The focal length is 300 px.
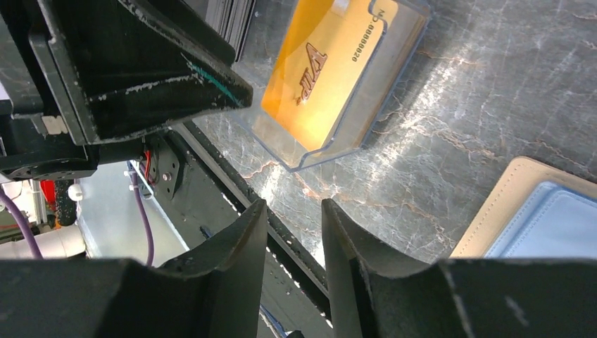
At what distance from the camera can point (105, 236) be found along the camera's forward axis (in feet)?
2.09

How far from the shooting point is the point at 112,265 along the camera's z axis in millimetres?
34

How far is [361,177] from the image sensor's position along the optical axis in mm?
202

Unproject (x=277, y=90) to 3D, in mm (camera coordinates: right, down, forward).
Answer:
(-12, -48, 184)

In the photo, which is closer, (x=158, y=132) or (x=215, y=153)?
(x=215, y=153)

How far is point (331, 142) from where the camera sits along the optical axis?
6.62 inches

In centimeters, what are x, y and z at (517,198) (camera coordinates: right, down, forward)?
(10.2, 1.3, 14.0)

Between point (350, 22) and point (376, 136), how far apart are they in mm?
71

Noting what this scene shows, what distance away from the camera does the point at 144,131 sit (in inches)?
5.77

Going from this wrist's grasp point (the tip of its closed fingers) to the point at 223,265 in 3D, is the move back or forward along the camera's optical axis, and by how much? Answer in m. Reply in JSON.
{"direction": "back", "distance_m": 0.079}

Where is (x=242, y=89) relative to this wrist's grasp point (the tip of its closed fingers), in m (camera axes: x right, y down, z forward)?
(-0.028, -0.060, 0.013)

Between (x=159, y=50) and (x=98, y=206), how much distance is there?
621mm

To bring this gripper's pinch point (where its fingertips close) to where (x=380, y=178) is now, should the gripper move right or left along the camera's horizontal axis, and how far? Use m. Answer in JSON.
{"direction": "right", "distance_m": 0.054}

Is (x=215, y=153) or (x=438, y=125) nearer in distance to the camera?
(x=438, y=125)

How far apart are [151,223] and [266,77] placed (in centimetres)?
32.8

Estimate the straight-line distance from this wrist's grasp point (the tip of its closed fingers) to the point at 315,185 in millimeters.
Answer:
83

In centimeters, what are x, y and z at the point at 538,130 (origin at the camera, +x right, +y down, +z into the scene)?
(10.9, -1.8, 13.6)

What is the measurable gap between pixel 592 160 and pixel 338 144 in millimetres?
111

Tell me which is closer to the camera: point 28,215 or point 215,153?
point 215,153

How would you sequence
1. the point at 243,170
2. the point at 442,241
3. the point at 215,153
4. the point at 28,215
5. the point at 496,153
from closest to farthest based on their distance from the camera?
the point at 496,153 < the point at 442,241 < the point at 243,170 < the point at 215,153 < the point at 28,215

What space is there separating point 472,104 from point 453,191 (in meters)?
0.05

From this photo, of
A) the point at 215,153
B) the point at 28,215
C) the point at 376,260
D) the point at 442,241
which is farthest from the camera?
the point at 28,215

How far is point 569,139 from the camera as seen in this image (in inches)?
5.10

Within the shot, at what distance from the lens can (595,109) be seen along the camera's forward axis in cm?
12.3

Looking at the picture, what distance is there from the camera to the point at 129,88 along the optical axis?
0.442 feet

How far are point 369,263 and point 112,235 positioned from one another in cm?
65.3

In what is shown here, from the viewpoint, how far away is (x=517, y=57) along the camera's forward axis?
0.14 m
